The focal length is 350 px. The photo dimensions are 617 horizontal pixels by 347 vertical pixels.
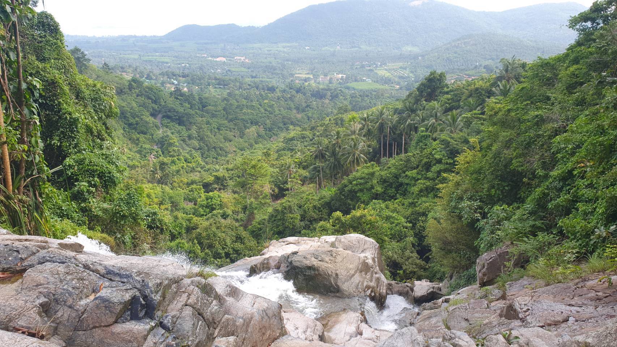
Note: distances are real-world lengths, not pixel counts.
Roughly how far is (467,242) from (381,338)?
7380 millimetres

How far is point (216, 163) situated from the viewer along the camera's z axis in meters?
72.5

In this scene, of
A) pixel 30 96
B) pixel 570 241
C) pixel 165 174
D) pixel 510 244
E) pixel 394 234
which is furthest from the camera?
pixel 165 174

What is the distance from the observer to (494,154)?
611 inches

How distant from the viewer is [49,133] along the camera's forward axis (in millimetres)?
14156

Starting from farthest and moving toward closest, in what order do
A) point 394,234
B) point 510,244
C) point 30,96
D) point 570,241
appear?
point 394,234 → point 510,244 → point 570,241 → point 30,96

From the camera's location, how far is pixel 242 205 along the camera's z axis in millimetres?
43562

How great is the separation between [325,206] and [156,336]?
30.1 metres

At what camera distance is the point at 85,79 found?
1755cm

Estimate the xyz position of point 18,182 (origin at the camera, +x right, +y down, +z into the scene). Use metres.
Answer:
(-5.70, 0.17, 6.85)

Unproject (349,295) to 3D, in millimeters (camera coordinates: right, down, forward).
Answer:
(1718, 5110, 14578)

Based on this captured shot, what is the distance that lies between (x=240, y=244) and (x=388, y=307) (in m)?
13.8

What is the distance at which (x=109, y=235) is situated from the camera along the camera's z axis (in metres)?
14.0

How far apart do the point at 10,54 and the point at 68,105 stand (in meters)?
9.21

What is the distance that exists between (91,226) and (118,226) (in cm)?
96

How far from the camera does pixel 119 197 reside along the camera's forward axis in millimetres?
14492

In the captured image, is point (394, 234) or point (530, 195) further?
point (394, 234)

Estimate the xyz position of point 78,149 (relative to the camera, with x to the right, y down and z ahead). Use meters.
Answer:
(-9.68, -1.00, 14.67)

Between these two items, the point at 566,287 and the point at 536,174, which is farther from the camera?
the point at 536,174

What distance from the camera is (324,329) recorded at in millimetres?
11672

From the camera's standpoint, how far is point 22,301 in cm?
487

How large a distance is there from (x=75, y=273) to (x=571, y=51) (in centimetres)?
2717

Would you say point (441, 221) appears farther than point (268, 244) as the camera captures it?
No
